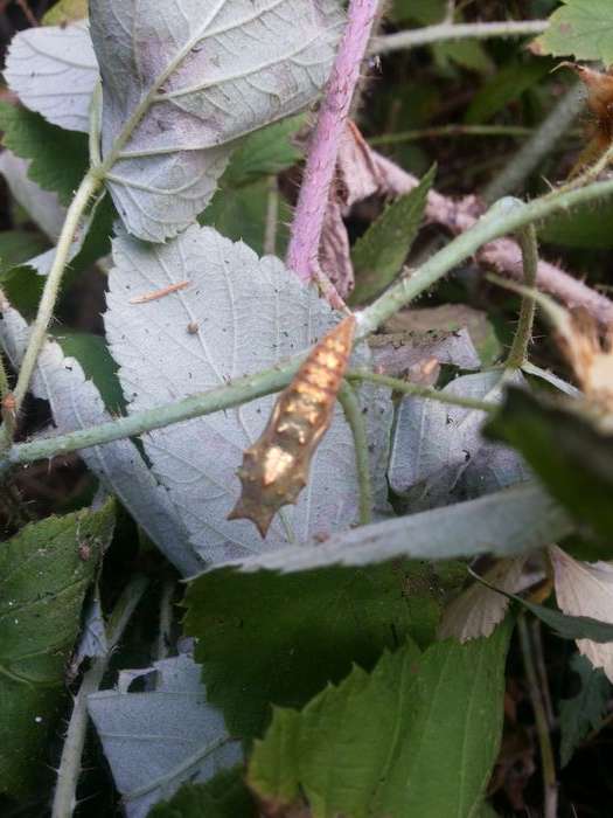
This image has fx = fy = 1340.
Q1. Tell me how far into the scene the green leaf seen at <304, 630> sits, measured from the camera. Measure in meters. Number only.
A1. 0.149

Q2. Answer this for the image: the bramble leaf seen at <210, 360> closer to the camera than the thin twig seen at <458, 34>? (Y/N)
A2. Y

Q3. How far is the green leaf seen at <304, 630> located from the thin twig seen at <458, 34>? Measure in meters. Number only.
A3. 0.106

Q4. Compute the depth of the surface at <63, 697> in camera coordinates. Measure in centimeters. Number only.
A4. 15.6

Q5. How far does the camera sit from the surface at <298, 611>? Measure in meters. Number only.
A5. 0.147

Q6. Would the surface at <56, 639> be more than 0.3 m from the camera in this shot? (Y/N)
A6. N

